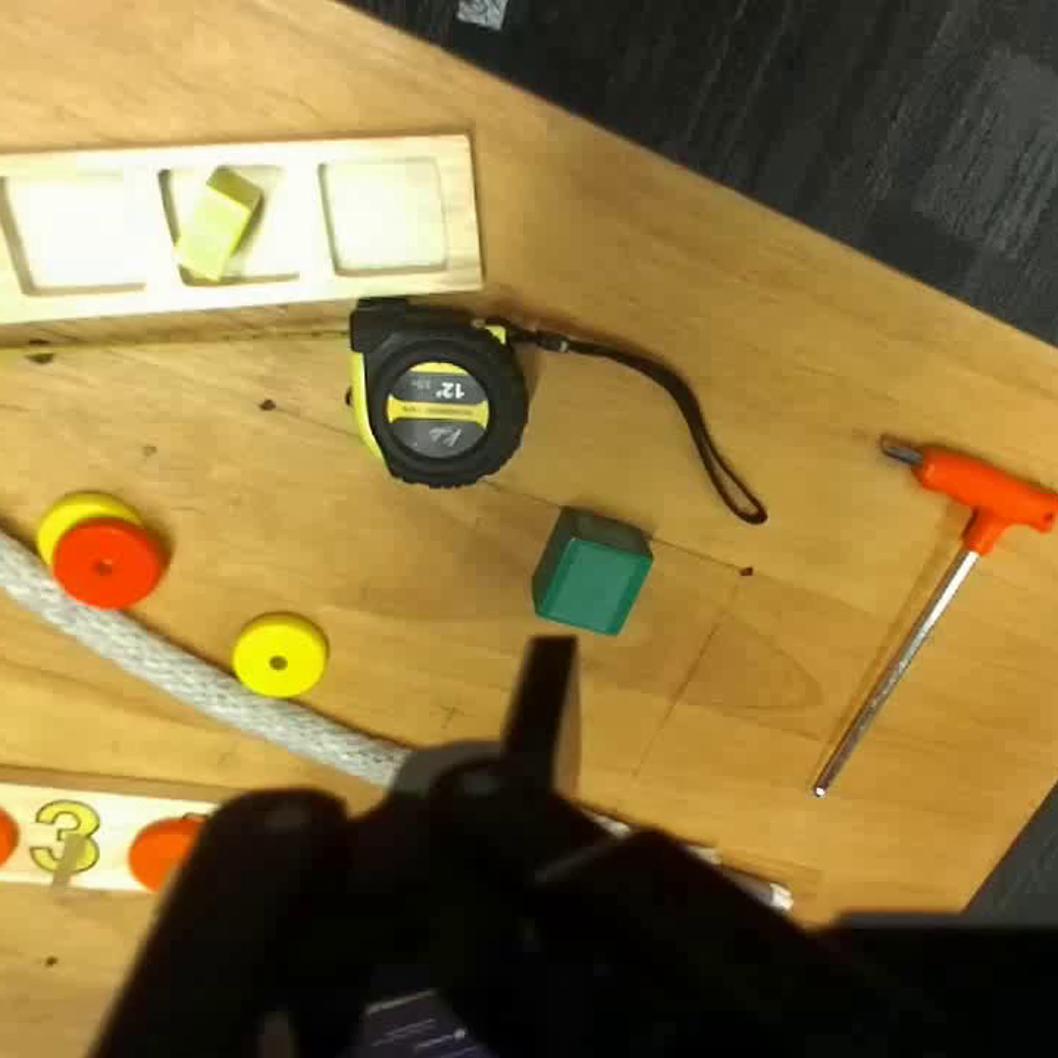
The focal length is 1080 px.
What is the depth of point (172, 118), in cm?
35.9
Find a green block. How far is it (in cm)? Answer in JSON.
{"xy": [595, 563], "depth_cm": 43.7}
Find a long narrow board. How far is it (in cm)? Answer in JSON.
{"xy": [66, 215], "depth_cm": 36.1}
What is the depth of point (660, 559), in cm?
47.1
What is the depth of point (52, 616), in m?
0.41
